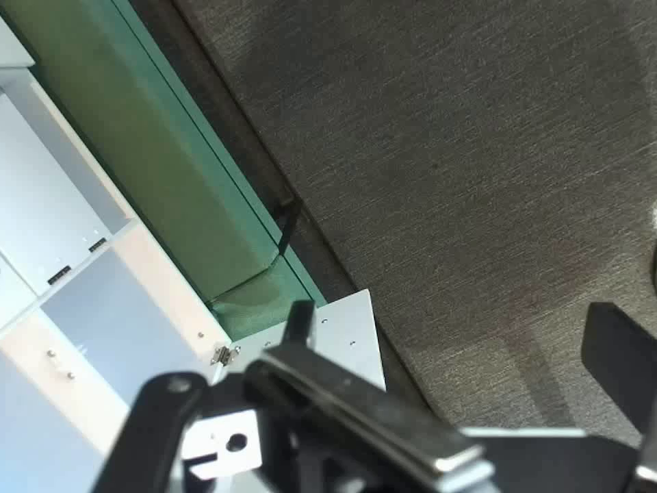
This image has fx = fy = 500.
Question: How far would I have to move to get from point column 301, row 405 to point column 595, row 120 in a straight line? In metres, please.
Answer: Approx. 1.277 m

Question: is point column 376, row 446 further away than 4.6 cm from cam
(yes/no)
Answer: Yes

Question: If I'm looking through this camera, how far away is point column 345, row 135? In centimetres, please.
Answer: Approx. 120.4 cm

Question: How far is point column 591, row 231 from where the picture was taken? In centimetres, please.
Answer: Approx. 125.4 cm

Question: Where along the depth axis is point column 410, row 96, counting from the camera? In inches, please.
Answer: Approx. 45.8 in

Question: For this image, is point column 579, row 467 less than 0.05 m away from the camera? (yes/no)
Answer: No

